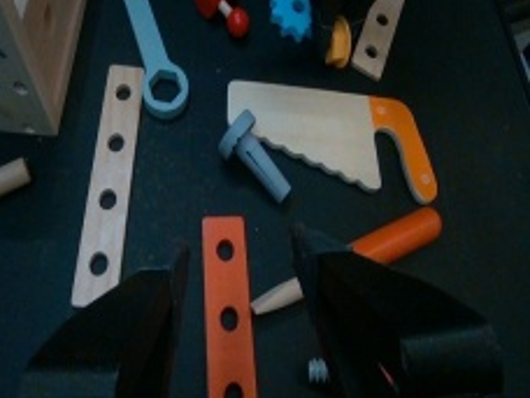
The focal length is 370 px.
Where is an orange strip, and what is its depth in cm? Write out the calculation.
Position in the image: (228, 331)
Opposite edges: (207, 329), (249, 328)
Span in the image = √((249 - 207)² + (329 - 328)²) = 42 px
True span ≈ 2.8 cm
Distance from the camera = focal length · true span / span in the image = 370 · 2.8 / 42 = 24.7 cm
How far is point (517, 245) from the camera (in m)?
0.293
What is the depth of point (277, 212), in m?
0.278
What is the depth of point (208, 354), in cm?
23.4
